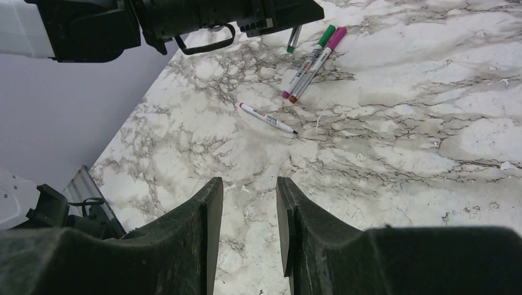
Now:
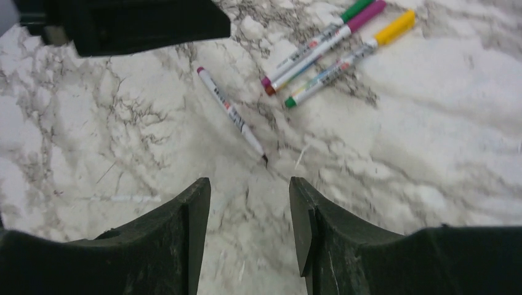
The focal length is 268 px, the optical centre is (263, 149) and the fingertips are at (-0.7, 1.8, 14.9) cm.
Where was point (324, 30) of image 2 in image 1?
[310, 54]
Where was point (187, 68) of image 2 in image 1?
[233, 108]
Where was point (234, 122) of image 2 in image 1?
[270, 121]
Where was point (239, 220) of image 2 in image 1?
[290, 174]
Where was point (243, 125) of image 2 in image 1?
[276, 120]
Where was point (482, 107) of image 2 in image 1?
[416, 53]
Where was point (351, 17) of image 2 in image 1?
[325, 42]
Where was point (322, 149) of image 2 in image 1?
[329, 114]
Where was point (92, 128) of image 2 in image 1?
[180, 165]
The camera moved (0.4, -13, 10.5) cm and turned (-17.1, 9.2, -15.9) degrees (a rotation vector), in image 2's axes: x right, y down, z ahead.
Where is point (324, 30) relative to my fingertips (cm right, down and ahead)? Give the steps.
In image 1: (310, 54)
Lens distortion: small
Without the rotation = (310, 54) rotated by (17.1, -9.2, 15.9) degrees = (310, -31)
Disparity in y = -31 - 30 = -61 px
Pixels from centre = -31 - 149 = -180 px
Depth = (focal length * move down - pixels from centre * move ahead) / disparity = (268 * (-13) - (-180) * 10.5) / (-61) = (-3484 - (-1890)) / (-61) = -1594 / (-61) = 26.1 cm
Right of the camera = (x - centre x) * depth / focal length = (324 - 263) * 26.1 / 268 = 5.9 cm
Down from the camera = (y - centre y) * depth / focal length = (30 - 149) * 26.1 / 268 = -11.6 cm
Offset = (right, down, depth) - fingertips = (5.9, -11.6, 26.1) - (-0.7, 1.8, 14.9) = (6.6, -13.4, 11.2) cm
Would closing now pinch that exact spot? no
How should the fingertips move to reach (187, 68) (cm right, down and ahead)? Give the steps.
In image 1: (233, 108)
Lens distortion: small
Without the rotation = (233, 108) rotated by (17.1, -9.2, 15.9) degrees = (209, 3)
Disparity in y = 3 - 68 = -65 px
Pixels from centre = 3 - 149 = -146 px
Depth = (focal length * move down - pixels from centre * move ahead) / disparity = (268 * (-13) - (-146) * 10.5) / (-65) = (-3484 - (-1533)) / (-65) = -1951 / (-65) = 30.0 cm
Right of the camera = (x - centre x) * depth / focal length = (187 - 263) * 30.0 / 268 = -8.5 cm
Down from the camera = (y - centre y) * depth / focal length = (68 - 149) * 30.0 / 268 = -9.1 cm
Offset = (right, down, depth) - fingertips = (-8.5, -9.1, 30.0) - (-0.7, 1.8, 14.9) = (-7.8, -10.9, 15.1) cm
Would closing now pinch that exact spot? no
